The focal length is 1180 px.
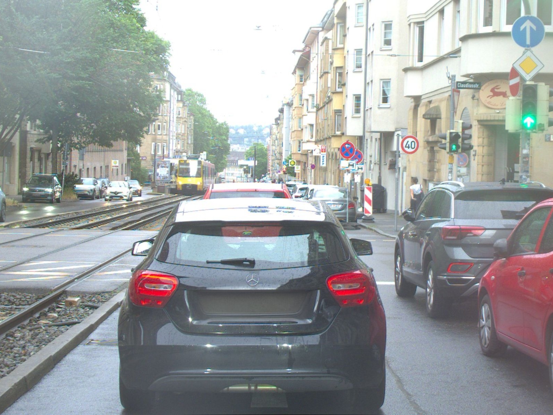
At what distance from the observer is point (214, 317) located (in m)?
7.32

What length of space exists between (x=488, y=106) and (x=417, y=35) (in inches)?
849

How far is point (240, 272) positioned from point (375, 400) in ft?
3.79

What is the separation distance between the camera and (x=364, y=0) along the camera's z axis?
71512mm

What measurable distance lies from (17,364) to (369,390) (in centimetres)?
370

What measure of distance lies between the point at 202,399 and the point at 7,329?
21.2ft

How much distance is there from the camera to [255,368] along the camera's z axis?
7.30 metres

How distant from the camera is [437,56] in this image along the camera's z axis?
46.1 metres

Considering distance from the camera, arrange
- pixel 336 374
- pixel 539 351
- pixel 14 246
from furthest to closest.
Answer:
pixel 14 246, pixel 539 351, pixel 336 374

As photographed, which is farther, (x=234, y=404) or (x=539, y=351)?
(x=539, y=351)

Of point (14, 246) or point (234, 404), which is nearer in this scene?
point (234, 404)

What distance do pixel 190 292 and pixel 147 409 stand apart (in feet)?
2.49

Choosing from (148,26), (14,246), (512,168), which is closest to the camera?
(14,246)

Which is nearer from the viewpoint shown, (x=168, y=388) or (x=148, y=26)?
(x=168, y=388)

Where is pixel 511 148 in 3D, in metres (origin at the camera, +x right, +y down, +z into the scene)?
(6.85, -1.70, 34.53)

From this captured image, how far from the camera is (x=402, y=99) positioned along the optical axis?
5571 cm

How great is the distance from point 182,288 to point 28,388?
1.87 meters

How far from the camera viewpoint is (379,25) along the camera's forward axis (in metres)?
59.2

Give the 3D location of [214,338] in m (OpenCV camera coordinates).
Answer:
(-0.38, 0.80, 7.31)

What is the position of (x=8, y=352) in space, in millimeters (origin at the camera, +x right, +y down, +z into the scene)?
(-2479, 1330, 10955)

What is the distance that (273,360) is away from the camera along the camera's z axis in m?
7.28

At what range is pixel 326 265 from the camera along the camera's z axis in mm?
7376

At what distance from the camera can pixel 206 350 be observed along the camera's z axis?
739 cm
